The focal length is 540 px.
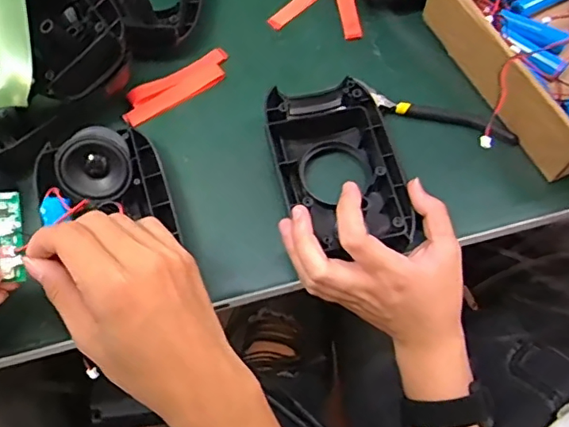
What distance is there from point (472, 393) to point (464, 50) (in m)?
0.290

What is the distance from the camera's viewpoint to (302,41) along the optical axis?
1.701ft

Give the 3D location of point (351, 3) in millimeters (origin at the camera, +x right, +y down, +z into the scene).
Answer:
(65, -204, 525)

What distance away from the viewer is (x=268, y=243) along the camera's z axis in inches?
17.22

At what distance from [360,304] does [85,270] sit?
208mm

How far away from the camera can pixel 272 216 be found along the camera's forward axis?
455 millimetres

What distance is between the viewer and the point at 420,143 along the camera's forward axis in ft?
1.576

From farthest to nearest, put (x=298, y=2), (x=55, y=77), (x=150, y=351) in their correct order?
(x=298, y=2)
(x=55, y=77)
(x=150, y=351)

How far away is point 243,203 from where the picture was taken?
46.0 cm

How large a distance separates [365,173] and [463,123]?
99 mm

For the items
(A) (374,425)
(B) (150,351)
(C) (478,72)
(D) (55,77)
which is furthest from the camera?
(A) (374,425)

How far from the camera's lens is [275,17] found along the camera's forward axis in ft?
1.735

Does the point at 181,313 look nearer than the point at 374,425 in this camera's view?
Yes

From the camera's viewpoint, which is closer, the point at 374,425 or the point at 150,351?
the point at 150,351

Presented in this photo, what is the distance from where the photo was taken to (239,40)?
51.5cm

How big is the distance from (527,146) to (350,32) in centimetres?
19.6

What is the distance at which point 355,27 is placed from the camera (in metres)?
0.517

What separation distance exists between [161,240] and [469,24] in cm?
31.3

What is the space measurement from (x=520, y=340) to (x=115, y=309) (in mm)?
455

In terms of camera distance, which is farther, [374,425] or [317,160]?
[374,425]

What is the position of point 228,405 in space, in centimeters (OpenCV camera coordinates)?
(-3.3, 11.4, 31.9)

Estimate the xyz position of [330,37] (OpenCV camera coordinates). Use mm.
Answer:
(45, -170, 522)

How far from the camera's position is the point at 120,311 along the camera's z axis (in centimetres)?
28.5
